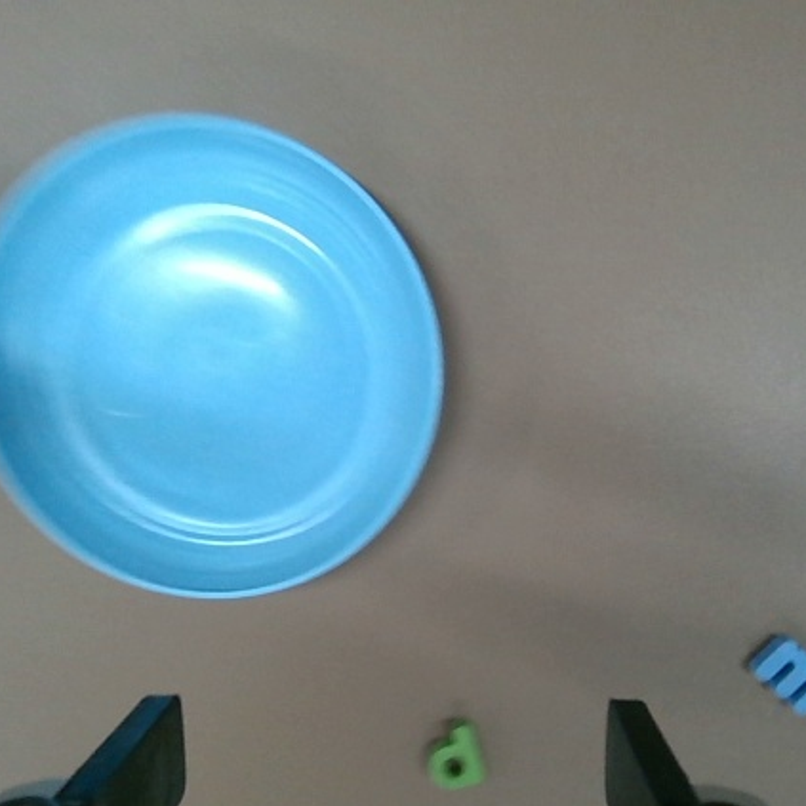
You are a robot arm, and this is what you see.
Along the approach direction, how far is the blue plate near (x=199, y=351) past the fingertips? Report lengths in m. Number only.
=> 0.168
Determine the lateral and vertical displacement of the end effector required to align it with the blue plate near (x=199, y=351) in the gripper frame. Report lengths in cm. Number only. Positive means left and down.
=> [+9.6, -9.7]
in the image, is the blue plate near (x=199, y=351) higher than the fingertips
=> yes
